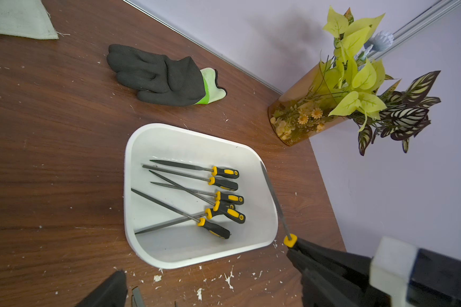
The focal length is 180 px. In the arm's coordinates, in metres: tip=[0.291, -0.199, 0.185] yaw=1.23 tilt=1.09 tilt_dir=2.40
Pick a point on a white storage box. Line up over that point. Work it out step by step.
White storage box: at (182, 245)
Going straight down, the gripper lands at: (127, 274)
Offset right in the picture ≈ 0.067 m
Offset up in the picture ≈ 0.035 m
Picture right, in the arm's axes = (cos(yaw), sin(yaw)) = (cos(1.23), sin(1.23)) = (0.334, 0.942)
Picture up, in the arm's axes = (-sin(yaw), cos(yaw)) = (-0.942, 0.334)
Move = offset right × picture right + offset up × picture up = 0.067 × (0.334, 0.942) + 0.035 × (-0.942, 0.334) = (-0.011, 0.075) m
New position = tip + move = (0.291, -0.199) + (-0.011, 0.075) = (0.280, -0.124) m
Distance to move = √((-0.011)² + 0.075²) = 0.076 m
Lined up to begin with (within 0.02 m)? 0.076 ≥ 0.02, so no
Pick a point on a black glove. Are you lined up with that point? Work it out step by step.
Black glove: at (169, 82)
Going straight down, the gripper lands at: (127, 274)
Offset right in the picture ≈ 0.006 m
Offset up in the picture ≈ 0.292 m
Picture right, in the arm's axes = (cos(yaw), sin(yaw)) = (cos(1.23), sin(1.23)) = (0.334, 0.942)
Picture up, in the arm's axes = (-sin(yaw), cos(yaw)) = (-0.942, 0.334)
Move = offset right × picture right + offset up × picture up = 0.006 × (0.334, 0.942) + 0.292 × (-0.942, 0.334) = (-0.273, 0.103) m
New position = tip + move = (0.291, -0.199) + (-0.273, 0.103) = (0.018, -0.096) m
Distance to move = √((-0.273)² + 0.103²) = 0.292 m
Lined up (within 0.02 m)? 0.292 ≥ 0.02, so no
